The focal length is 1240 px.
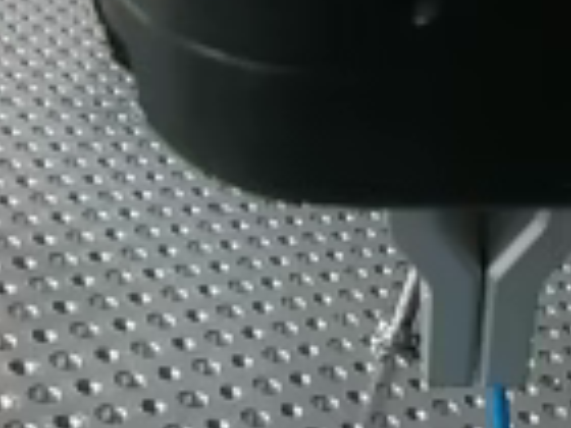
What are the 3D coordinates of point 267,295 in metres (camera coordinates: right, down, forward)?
(-0.007, 0.029, 0.448)

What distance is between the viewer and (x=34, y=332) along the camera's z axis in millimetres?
389

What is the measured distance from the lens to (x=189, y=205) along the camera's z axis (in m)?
0.500

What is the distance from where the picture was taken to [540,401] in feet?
1.412

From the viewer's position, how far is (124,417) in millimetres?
360

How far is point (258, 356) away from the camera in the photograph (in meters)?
0.408

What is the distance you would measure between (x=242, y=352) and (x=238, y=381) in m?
0.018

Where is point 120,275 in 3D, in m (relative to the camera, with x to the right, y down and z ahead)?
(-0.057, 0.021, 0.436)

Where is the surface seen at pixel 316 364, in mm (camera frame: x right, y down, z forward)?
(10, 51, 414)

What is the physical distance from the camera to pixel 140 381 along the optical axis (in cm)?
38.0

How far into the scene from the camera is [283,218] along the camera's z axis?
51.2 cm

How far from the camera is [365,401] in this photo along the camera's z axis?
40.1 cm

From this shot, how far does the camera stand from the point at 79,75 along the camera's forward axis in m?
0.594

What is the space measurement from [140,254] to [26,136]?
95 mm
